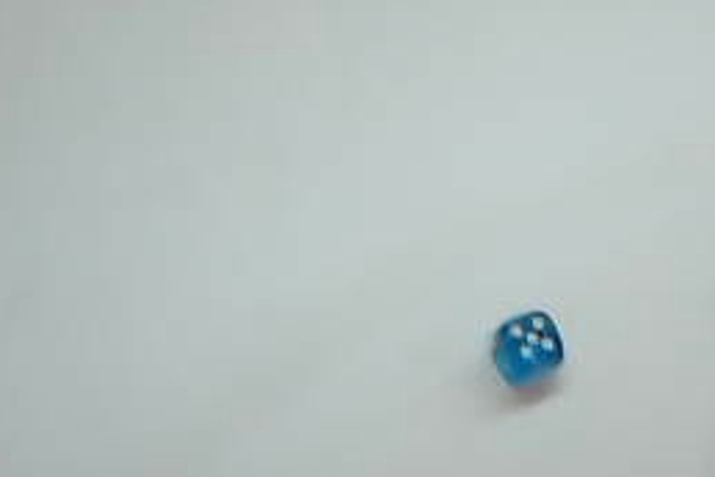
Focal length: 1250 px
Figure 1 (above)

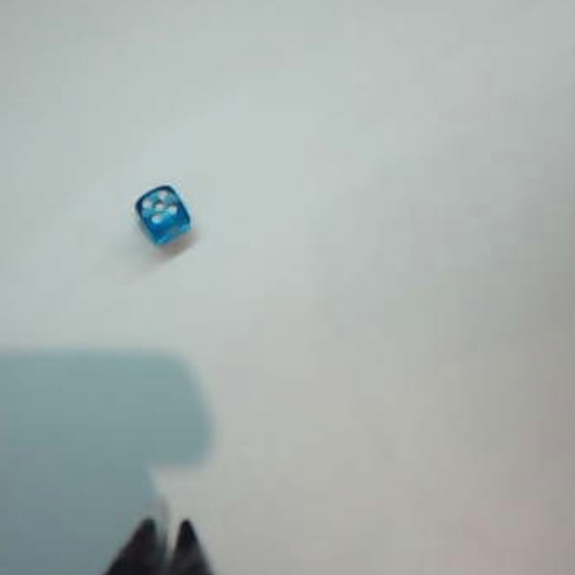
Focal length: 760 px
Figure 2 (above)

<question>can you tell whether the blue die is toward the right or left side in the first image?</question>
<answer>right</answer>
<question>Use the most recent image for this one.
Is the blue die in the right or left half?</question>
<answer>left</answer>
